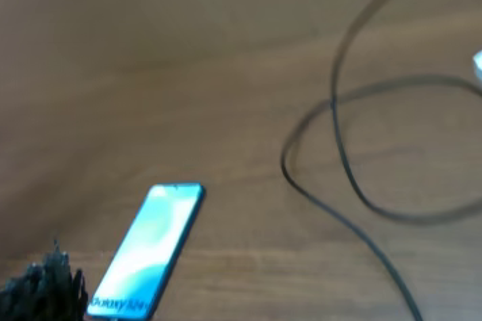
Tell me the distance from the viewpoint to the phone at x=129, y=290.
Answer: It's about 426 millimeters away.
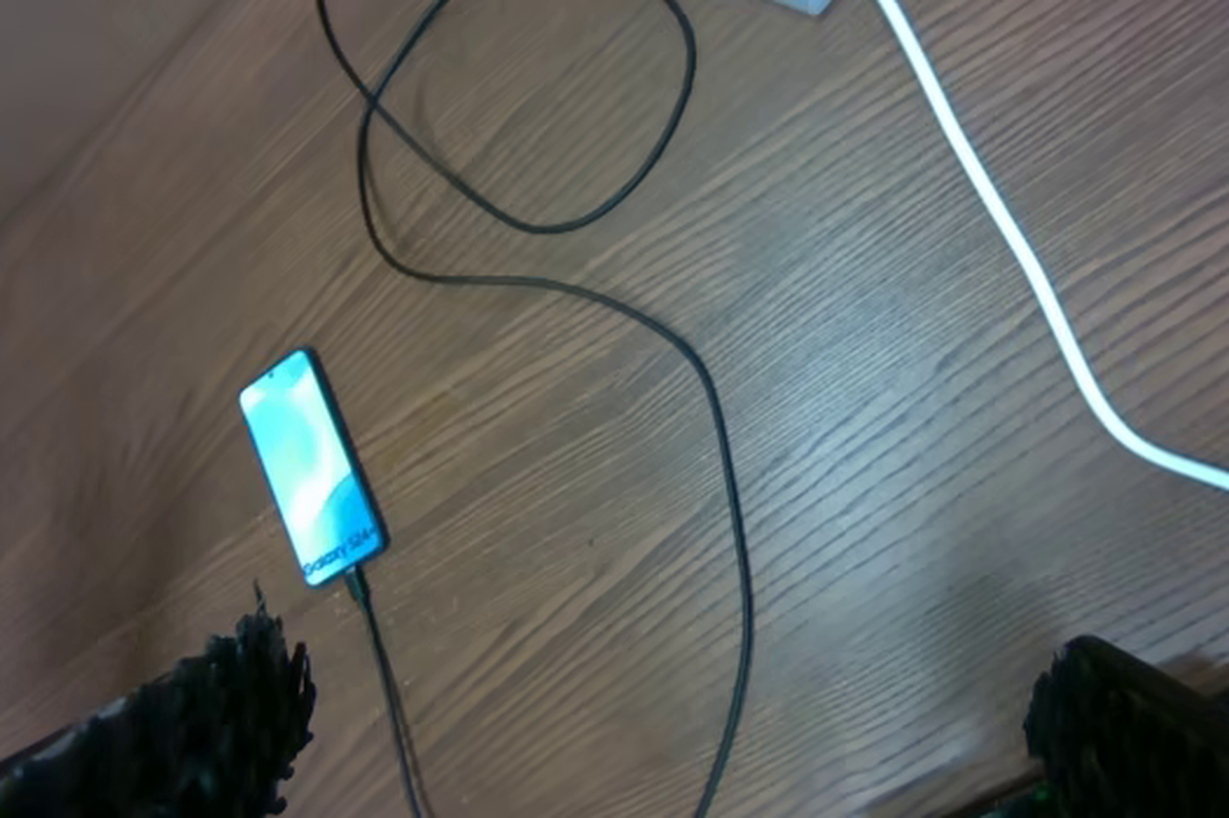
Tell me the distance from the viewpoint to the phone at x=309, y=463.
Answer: It's about 530 millimeters away.
